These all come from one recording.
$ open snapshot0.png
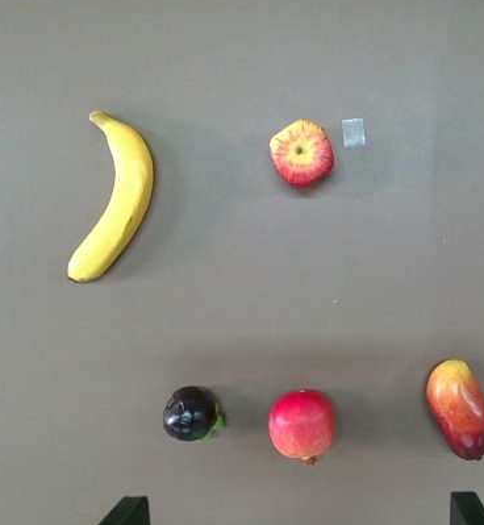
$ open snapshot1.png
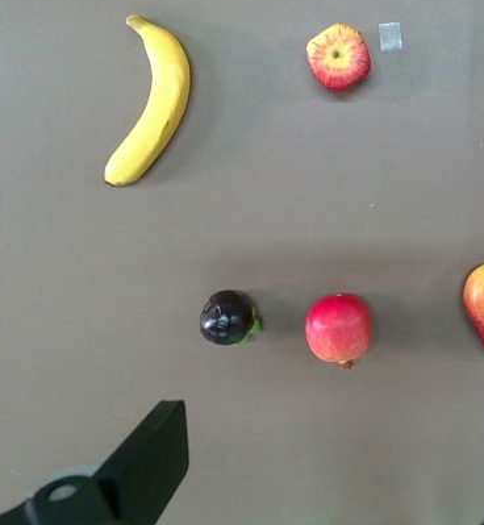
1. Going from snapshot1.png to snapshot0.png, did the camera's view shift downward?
no
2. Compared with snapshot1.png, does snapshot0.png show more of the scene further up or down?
up
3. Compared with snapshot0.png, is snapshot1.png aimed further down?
yes
